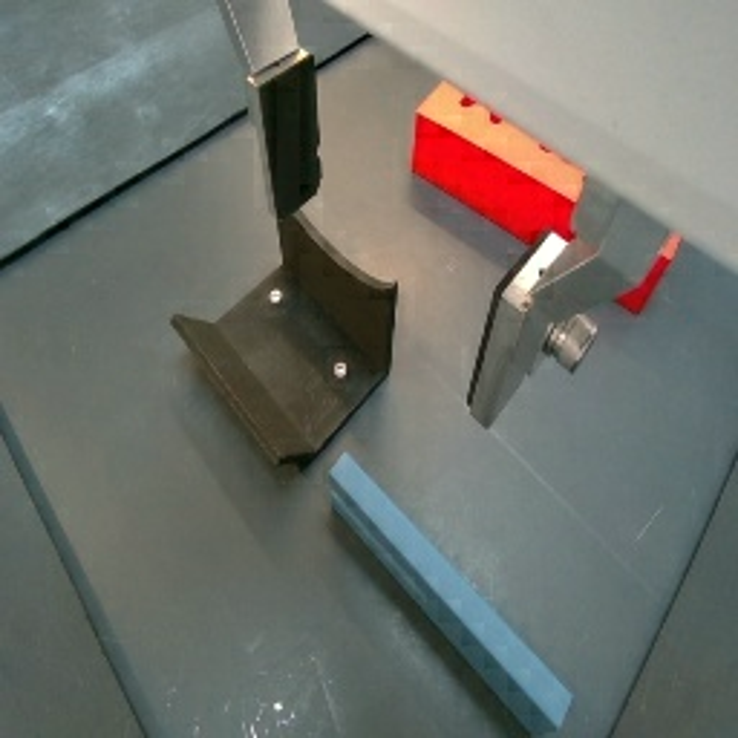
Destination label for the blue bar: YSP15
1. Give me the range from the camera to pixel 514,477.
around 309 millimetres
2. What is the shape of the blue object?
A long, straight bar
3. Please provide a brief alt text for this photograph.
Open robot gripper above a grey work surface with several parts
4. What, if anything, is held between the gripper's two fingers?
Nothing is held between the gripper's two fingers.
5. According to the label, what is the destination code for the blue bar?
The destination code for the blue bar is YSP15.
